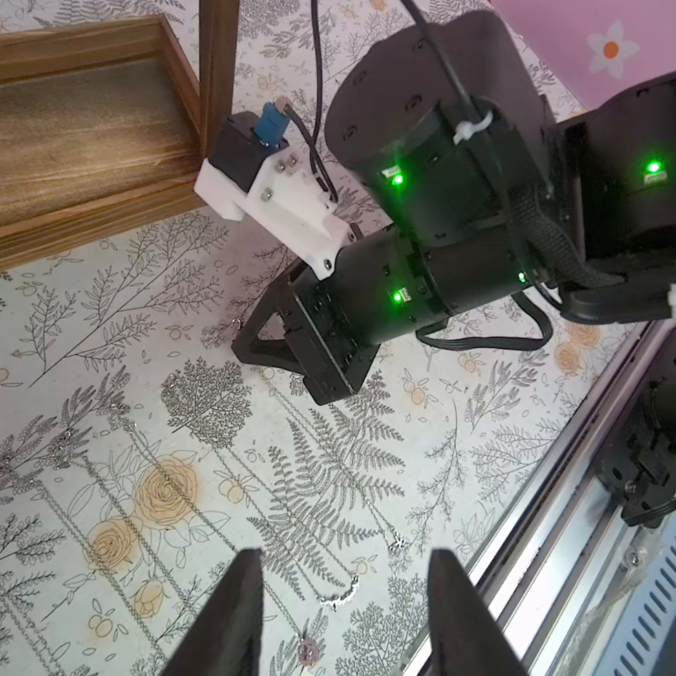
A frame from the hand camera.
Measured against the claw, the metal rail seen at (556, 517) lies right.
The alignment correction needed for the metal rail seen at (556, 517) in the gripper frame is 16.2cm to the right and 22.6cm down.
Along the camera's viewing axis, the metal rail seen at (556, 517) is 37.4cm out.
